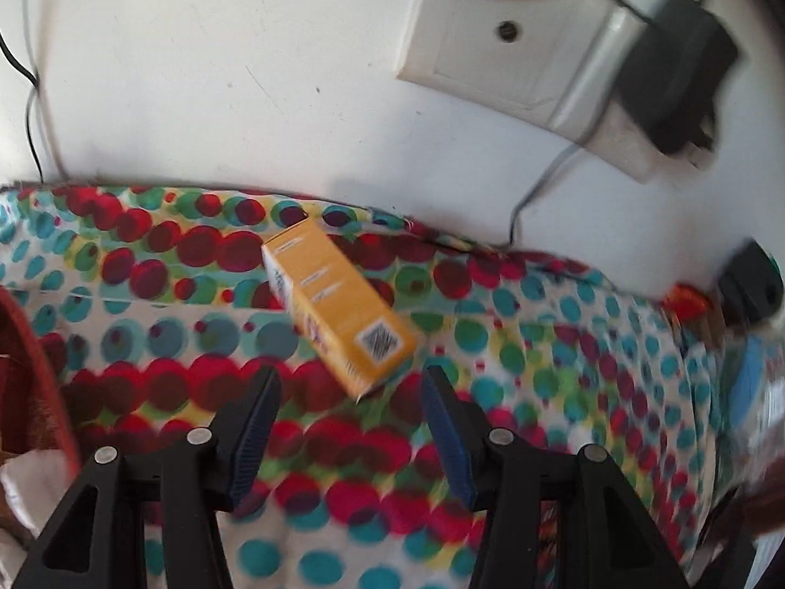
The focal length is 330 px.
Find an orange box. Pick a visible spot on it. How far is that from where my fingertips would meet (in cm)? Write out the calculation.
Where the fingertips would meet: pixel (348, 368), depth ≈ 13.1 cm
Orange box: pixel (348, 322), depth ≈ 14.6 cm
Ahead = object depth - fingertip depth = 14.6 - 13.1 = 1.5 cm
Right of the fingertips ≈ 0.0 cm
Down from the fingertips ≈ -1.7 cm
Straight-line distance = √(ahead² + right² + down²) = √(1.5² + 0.0² + (-1.7)²) = 2.3 cm
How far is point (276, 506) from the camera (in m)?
0.143
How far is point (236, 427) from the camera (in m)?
0.076
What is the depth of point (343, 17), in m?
0.115
